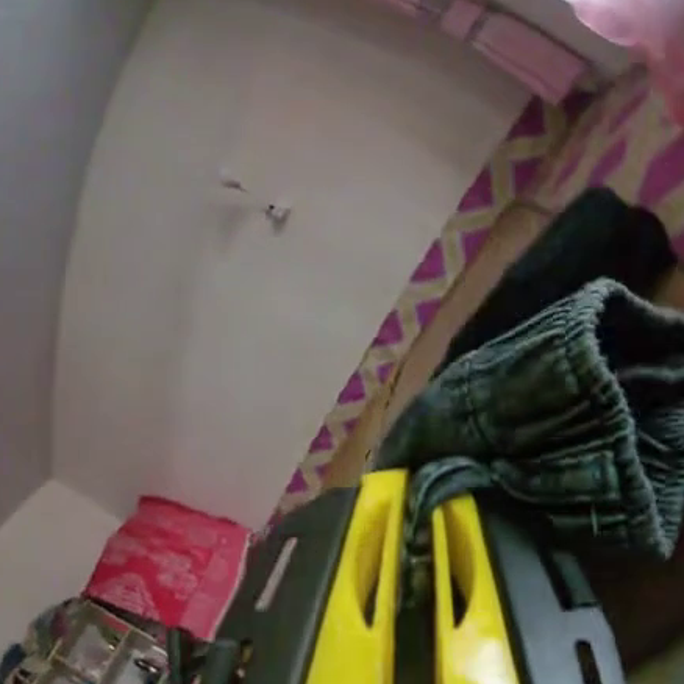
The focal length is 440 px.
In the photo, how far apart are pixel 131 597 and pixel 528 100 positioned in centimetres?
357.7

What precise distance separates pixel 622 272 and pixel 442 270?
1750 millimetres

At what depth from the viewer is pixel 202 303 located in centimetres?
246.1

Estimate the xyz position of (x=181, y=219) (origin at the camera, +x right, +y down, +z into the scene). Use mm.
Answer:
(-844, -671, 2325)

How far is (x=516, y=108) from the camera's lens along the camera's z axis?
5.958 feet

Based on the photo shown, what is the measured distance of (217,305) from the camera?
245.2 centimetres

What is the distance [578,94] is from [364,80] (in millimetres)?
927

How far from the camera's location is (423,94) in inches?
74.79

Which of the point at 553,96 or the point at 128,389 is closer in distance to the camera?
the point at 553,96

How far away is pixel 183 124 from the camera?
215.9cm

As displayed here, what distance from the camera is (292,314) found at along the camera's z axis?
2.377 meters

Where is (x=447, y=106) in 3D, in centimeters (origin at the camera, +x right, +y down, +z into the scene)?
(42.0, -108.2, 189.0)

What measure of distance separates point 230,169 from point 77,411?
6.543 feet

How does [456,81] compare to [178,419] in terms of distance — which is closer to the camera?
[456,81]

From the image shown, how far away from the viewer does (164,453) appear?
292.5 centimetres

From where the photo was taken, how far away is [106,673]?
218.8 cm

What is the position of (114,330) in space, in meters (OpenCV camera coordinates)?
(-1.398, -0.137, 2.637)

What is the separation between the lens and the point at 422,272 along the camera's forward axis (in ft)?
7.056

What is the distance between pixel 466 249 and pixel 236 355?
1.352 metres

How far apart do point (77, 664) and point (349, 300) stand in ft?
9.559
